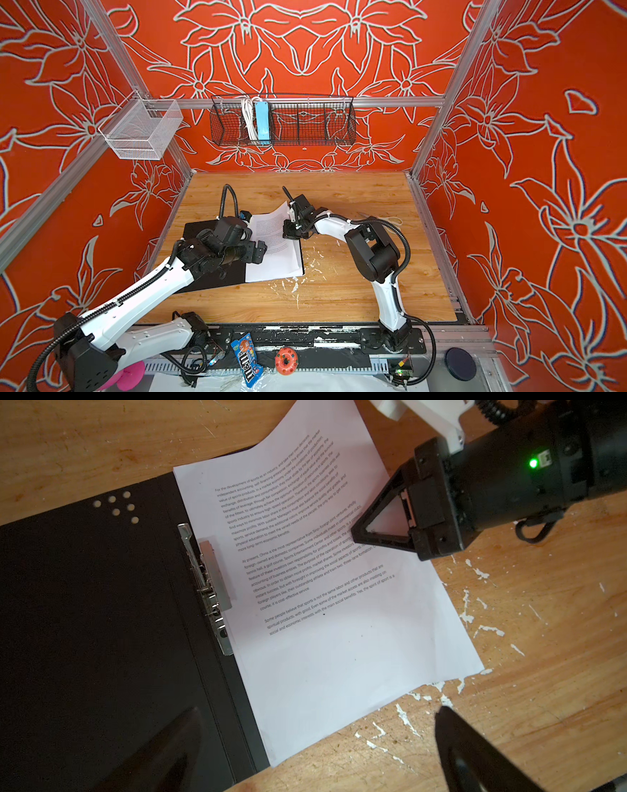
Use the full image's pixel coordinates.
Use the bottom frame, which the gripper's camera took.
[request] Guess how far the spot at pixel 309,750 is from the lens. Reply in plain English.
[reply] 24.2 cm from the camera.
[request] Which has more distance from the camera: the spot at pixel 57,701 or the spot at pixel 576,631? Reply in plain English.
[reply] The spot at pixel 576,631 lies farther out.
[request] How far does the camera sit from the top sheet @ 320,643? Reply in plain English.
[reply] I'd say 25.6 cm.
